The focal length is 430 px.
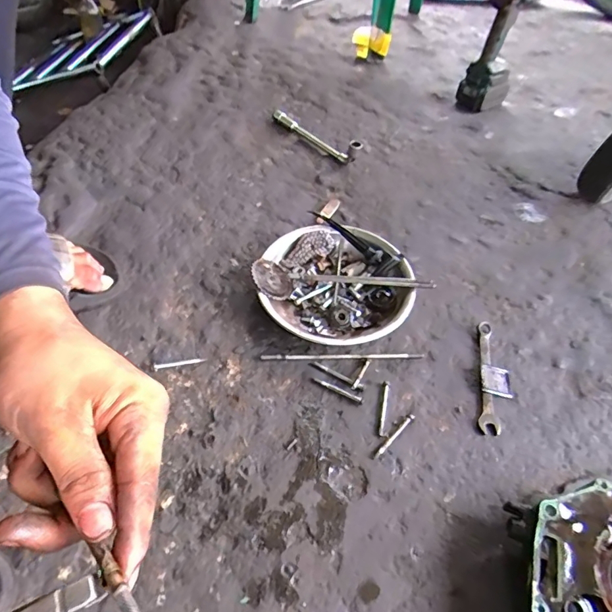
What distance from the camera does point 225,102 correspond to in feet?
2.989

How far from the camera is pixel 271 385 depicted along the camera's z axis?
0.520 metres

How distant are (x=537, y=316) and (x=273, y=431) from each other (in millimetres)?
410

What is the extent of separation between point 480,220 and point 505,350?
0.876ft

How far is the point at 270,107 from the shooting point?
93.3 cm

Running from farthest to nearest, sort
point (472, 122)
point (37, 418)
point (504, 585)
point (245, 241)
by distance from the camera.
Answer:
point (472, 122) > point (245, 241) > point (504, 585) > point (37, 418)

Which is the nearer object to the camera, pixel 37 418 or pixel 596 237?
pixel 37 418

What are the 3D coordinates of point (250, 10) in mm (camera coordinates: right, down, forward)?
(-152, -811, 1211)

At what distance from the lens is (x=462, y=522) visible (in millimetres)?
430

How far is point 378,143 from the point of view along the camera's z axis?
33.85 inches

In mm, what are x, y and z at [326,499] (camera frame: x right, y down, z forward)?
(20, 194, 434)

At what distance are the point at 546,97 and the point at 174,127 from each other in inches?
35.54

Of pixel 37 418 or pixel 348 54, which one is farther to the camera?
pixel 348 54

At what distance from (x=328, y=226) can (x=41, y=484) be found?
0.509m

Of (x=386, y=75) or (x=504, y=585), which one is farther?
(x=386, y=75)

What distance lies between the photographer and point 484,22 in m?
1.215

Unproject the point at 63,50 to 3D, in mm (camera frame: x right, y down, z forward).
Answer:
(-747, -788, 1370)

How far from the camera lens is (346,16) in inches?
51.68

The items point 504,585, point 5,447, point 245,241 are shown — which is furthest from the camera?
point 245,241

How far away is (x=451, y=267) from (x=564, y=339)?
183mm

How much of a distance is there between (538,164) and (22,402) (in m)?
0.961

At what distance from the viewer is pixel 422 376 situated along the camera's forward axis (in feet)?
1.778

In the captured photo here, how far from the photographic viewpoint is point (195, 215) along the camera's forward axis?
0.698 m
